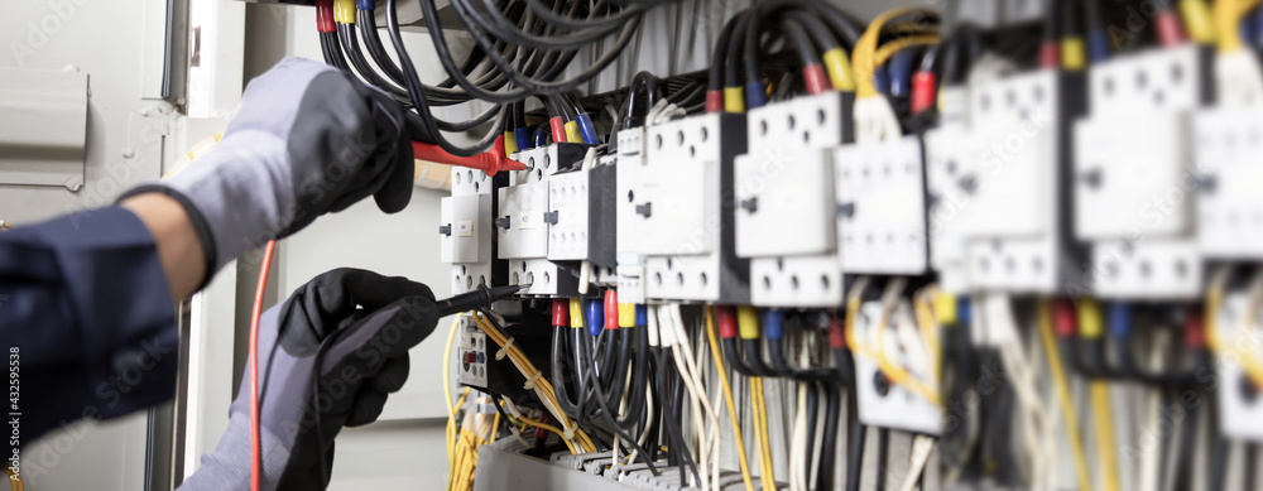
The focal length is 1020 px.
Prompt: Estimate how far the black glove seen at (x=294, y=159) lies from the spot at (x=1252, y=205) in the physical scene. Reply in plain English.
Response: The straight-line distance between the spot at (x=1252, y=205) and the black glove seen at (x=294, y=159) is 48.8 centimetres.

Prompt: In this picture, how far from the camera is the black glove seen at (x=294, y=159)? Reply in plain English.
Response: In this image, the depth of the black glove seen at (x=294, y=159) is roughly 60.7 centimetres.

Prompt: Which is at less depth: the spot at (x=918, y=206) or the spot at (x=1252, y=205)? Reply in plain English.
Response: In the depth comparison of the spot at (x=918, y=206) and the spot at (x=1252, y=205), the closer one is the spot at (x=1252, y=205).

